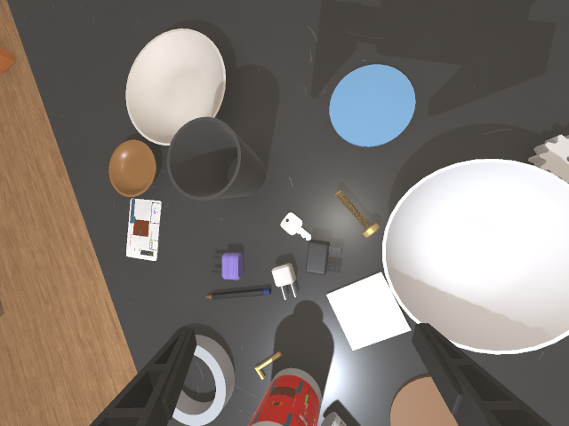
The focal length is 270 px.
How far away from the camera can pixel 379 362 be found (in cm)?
30.1

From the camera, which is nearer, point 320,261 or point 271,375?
point 320,261

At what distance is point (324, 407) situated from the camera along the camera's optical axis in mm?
316

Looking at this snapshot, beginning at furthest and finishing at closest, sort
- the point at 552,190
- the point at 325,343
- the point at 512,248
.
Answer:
the point at 325,343 > the point at 512,248 > the point at 552,190

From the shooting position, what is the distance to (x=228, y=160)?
0.341 meters

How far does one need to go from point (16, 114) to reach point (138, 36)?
149.6 cm

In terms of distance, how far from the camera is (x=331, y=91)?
320mm

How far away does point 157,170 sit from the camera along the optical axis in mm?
384

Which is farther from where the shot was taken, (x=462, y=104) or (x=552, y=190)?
(x=462, y=104)

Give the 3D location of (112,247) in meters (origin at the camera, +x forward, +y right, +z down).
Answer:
(0.404, -0.258, 0.051)

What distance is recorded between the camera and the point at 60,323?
124.9cm

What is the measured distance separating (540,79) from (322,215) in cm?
25.3

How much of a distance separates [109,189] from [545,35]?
55.7cm

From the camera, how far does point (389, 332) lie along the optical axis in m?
0.296

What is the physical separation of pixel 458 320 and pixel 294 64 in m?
0.335

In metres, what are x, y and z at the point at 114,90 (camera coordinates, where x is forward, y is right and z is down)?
(0.407, -0.258, -0.185)

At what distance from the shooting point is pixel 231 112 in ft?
1.163
